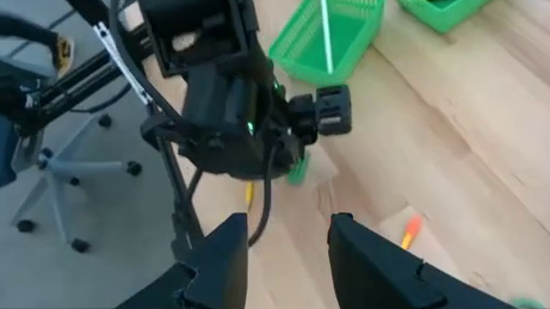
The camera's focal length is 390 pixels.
1. What's the camera's distance to point (407, 141)?
[1] 19 inches [2] 9 inches
1
2. So how far away from us is point (406, 138) in this picture?
[1] 19 inches [2] 51 inches [3] 84 inches [4] 31 inches
1
3. Next: depth of point (296, 222) minus depth of point (289, 159).
[1] 4 inches [2] 2 inches
1
4. Given point (500, 279) and point (379, 45), return the one farther from the camera.
[1] point (379, 45) [2] point (500, 279)
1
5. camera to point (65, 191) distance pls
[1] 129 inches [2] 71 inches
2
